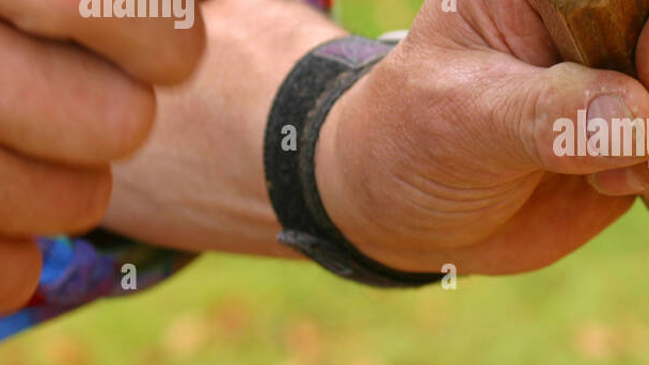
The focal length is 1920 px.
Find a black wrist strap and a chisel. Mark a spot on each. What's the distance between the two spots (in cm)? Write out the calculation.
Black wrist strap: at (300, 159), depth ≈ 51.9 cm
Chisel: at (602, 33), depth ≈ 43.9 cm
Gap in the image plane ≈ 8.7 cm
Depth gap = 51.9 − 43.9 = 8.0 cm
Straight-line distance = √(gap in the image plane² + depth gap²) = √(8.7² + 8.0²) = 11.8 cm
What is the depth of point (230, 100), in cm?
54.5
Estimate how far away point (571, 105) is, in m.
0.44
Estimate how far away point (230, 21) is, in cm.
55.7
